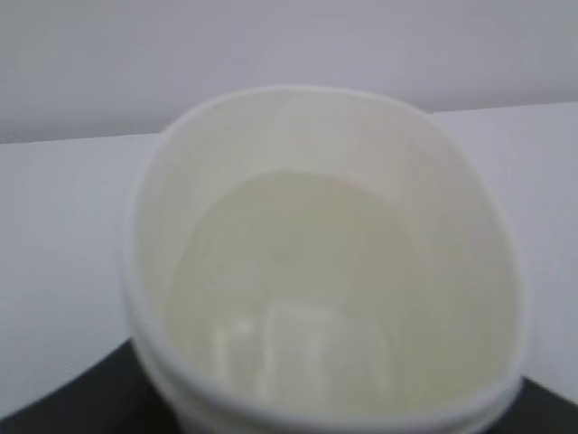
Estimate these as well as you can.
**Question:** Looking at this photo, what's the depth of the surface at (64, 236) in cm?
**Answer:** From the viewpoint of this photo, the surface at (64, 236) is 20.1 cm away.

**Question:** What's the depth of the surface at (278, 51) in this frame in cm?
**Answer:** The estimated depth of the surface at (278, 51) from the camera is 29.9 cm.

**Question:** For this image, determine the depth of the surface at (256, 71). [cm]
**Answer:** The surface at (256, 71) lies at roughly 30.6 cm from the camera.

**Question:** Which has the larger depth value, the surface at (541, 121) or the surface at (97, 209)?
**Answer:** Comparing the surface at (541, 121) with the surface at (97, 209), the object at greater depth is the surface at (541, 121).

